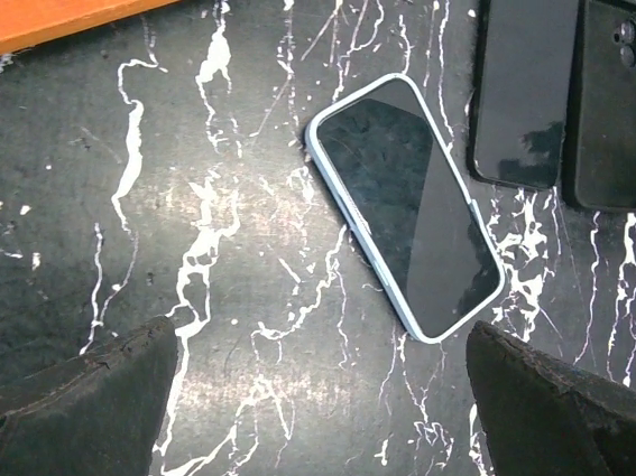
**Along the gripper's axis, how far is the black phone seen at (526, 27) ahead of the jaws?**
24.4 cm more.

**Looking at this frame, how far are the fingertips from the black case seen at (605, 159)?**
About 30.3 cm.

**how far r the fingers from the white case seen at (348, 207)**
About 13.1 cm.

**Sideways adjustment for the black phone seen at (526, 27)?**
Should be 13.3 cm right.

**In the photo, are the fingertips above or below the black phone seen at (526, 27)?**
The fingertips appear below the black phone seen at (526, 27) in the photo.

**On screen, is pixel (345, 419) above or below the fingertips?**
Pixel (345, 419) appears below the fingertips in the frame.

